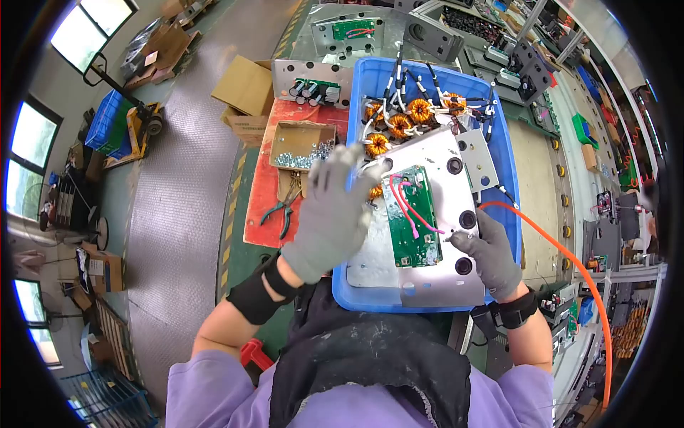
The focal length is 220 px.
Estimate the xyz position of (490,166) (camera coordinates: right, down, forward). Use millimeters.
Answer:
(372, -104, 434)

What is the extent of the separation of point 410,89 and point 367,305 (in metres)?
0.597

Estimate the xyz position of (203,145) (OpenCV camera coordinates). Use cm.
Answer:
(-115.7, -53.5, 154.4)

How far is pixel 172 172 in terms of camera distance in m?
1.547

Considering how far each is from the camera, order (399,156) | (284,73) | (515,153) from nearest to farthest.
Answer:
(399,156), (284,73), (515,153)

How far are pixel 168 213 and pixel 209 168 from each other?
572mm

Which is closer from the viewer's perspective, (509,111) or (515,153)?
(509,111)

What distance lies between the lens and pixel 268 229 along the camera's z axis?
61.3 cm

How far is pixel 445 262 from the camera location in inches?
11.61

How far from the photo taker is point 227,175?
4.883ft

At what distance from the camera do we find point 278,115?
26.87 inches

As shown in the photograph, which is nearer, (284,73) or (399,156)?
(399,156)

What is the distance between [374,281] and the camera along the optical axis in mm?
551

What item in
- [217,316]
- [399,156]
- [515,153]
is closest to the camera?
[217,316]

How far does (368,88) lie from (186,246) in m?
1.702

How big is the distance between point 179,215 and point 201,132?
0.763m

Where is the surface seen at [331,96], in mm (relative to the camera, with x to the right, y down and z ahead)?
(-22, -344, 610)

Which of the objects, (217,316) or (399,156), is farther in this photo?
(399,156)

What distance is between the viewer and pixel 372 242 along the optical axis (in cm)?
58.2

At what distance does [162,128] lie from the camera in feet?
5.392

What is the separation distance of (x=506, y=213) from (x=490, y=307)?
28.7cm

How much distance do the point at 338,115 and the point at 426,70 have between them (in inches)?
12.49

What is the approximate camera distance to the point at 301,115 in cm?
67.1
